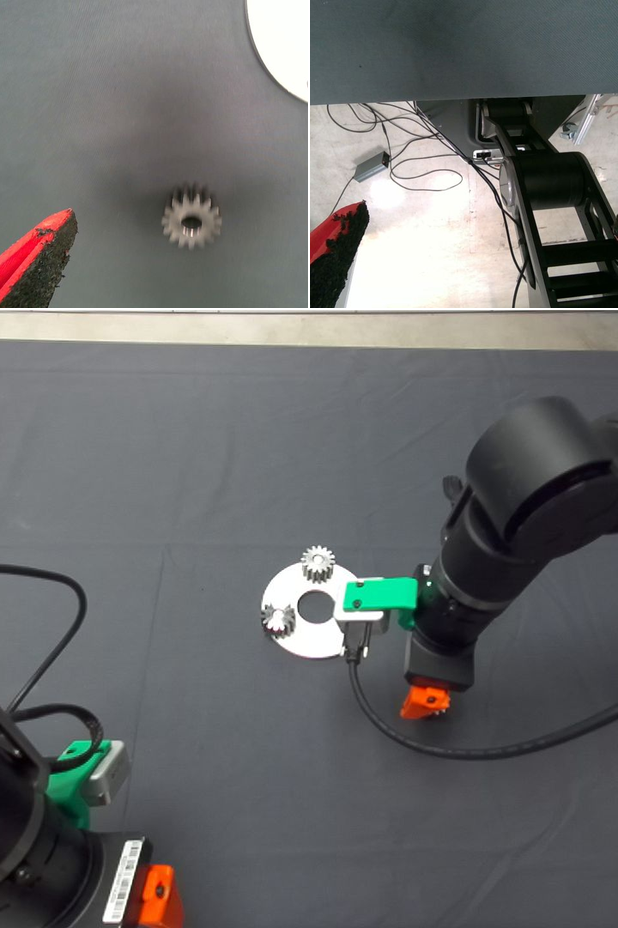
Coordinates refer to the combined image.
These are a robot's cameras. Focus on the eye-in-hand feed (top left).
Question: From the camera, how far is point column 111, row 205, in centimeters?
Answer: 19.4 cm.

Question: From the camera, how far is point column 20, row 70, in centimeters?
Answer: 16.4 cm.

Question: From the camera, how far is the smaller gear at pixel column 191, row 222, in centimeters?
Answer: 18.0 cm.

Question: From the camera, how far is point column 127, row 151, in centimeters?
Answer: 17.7 cm.

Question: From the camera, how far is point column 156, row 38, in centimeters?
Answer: 14.6 cm.

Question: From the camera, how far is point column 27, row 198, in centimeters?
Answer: 20.0 cm.

